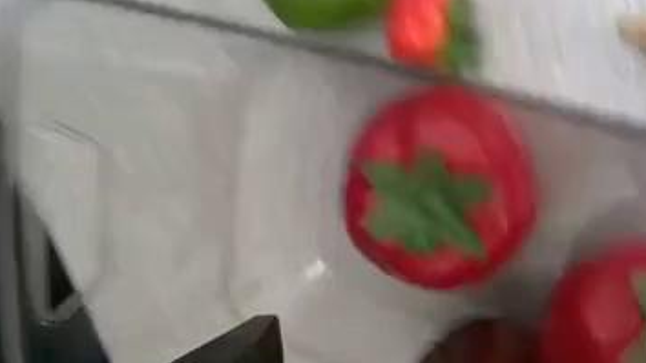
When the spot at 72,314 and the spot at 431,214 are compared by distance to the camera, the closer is the spot at 431,214.
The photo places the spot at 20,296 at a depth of 15.7 inches.
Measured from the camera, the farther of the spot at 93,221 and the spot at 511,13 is the spot at 93,221.
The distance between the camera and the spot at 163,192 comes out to 12.7 inches.
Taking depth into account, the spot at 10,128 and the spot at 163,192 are 4.5 inches apart.
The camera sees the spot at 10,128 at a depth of 14.7 inches.
